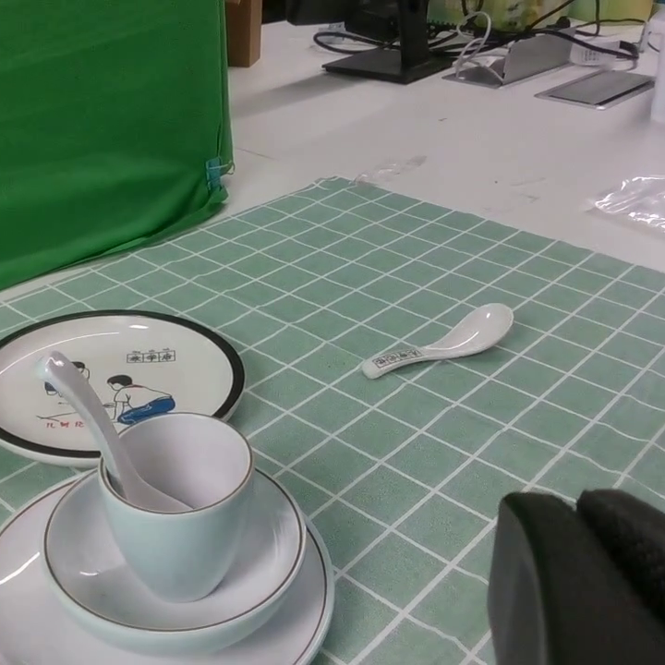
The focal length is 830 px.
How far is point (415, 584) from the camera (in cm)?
45.4
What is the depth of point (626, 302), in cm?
75.8
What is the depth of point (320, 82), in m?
1.453
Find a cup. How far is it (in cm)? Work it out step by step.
Location: (189, 453)
Edges: (175, 413), (175, 601)
Apparent size = 601 - 413 = 188 px
Real size ≈ 9.2 cm
Depth = focal length * real size / apparent size = 830 * 9.2 / 188 = 40.6 cm
